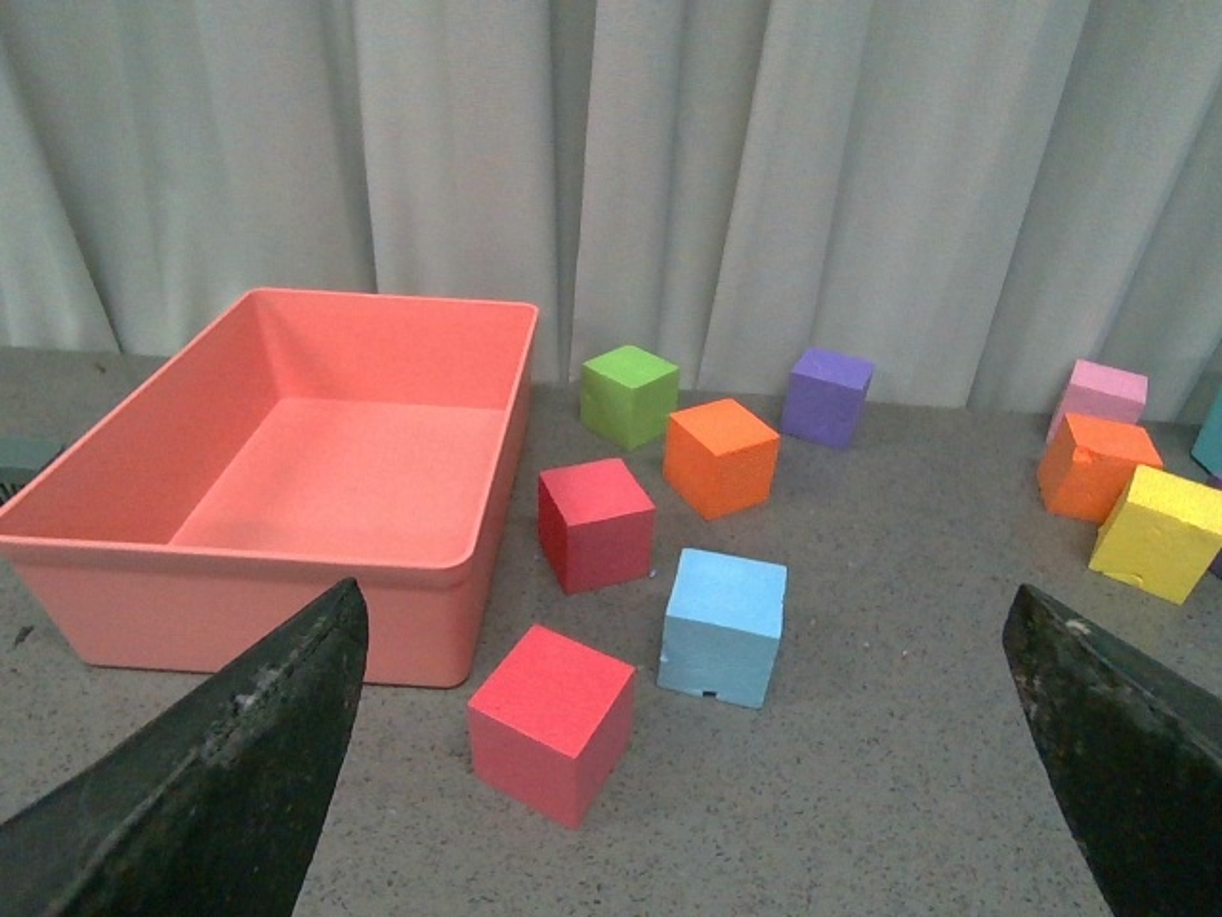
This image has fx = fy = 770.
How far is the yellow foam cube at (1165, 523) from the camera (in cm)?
53.6
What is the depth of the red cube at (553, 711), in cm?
37.1
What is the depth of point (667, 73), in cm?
59.8
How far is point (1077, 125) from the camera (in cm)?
61.8
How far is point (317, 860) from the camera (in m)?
0.348
